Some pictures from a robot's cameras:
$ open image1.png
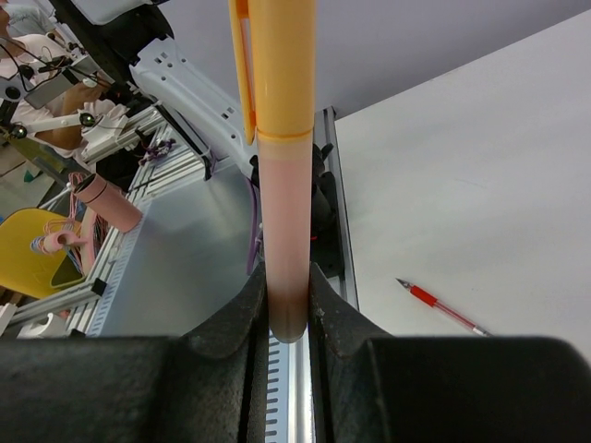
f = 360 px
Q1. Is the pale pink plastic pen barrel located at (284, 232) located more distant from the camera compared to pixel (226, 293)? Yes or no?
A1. no

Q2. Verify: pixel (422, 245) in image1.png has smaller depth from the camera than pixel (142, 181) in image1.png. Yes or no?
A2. yes

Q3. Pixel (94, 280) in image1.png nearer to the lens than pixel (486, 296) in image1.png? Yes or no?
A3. no

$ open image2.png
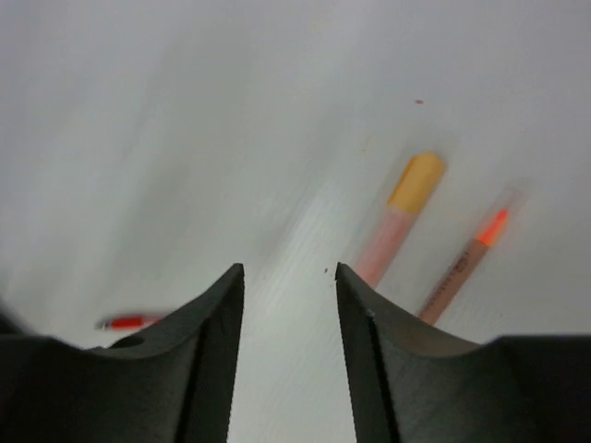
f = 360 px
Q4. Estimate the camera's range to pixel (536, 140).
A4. Pixel (536, 140) sits 0.230 m from the camera.

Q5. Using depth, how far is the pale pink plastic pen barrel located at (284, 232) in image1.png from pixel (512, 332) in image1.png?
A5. As the crow flies, the pale pink plastic pen barrel located at (284, 232) in image1.png to pixel (512, 332) in image1.png is 0.318 m.

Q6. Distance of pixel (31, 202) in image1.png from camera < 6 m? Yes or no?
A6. yes

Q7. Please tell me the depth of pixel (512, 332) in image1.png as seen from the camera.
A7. The z-distance from the camera to pixel (512, 332) in image1.png is 0.328 m.

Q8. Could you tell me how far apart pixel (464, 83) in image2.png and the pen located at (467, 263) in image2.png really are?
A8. Pixel (464, 83) in image2.png and the pen located at (467, 263) in image2.png sit about 0.121 m from each other.

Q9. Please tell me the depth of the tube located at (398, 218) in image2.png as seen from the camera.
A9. Along the camera's viewing axis, the tube located at (398, 218) in image2.png is 0.238 m out.

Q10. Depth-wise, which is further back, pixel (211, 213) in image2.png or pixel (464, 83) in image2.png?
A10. Depth comparison of pixel (211, 213) in image2.png and pixel (464, 83) in image2.png: the farther is pixel (211, 213) in image2.png.

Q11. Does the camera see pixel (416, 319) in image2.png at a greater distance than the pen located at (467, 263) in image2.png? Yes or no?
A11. no

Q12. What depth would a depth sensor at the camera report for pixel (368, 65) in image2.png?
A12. Pixel (368, 65) in image2.png sits 0.261 m from the camera.

